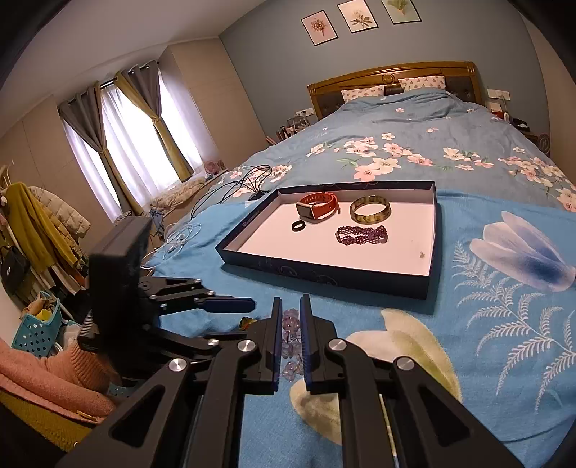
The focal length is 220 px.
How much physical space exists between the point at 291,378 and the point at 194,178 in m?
2.603

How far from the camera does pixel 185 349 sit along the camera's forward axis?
5.78 inches

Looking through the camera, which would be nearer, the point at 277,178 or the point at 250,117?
the point at 277,178

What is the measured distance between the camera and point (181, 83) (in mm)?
1822

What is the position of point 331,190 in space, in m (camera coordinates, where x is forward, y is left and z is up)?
(0.372, -0.073, 0.103)

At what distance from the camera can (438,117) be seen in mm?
1024

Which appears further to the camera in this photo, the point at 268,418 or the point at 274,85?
the point at 274,85

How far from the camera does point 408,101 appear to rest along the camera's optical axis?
127.2 centimetres

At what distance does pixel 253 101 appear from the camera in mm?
2509

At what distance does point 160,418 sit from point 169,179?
9.233 feet

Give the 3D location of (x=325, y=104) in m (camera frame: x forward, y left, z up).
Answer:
(1.985, -0.394, 1.556)

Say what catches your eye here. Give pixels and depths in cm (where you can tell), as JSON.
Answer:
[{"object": "green bangle", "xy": [370, 214]}, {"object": "dark purple bracelet", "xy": [362, 235]}, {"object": "black ring", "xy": [298, 227]}, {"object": "orange watch", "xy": [317, 207], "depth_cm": 33.4}]

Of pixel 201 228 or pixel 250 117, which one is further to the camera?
pixel 250 117

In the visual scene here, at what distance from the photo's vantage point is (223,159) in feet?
7.985

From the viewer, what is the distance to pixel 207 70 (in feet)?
6.361

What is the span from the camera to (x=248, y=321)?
8.93 inches

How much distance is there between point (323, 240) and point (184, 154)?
2728mm

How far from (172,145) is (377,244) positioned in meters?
2.719
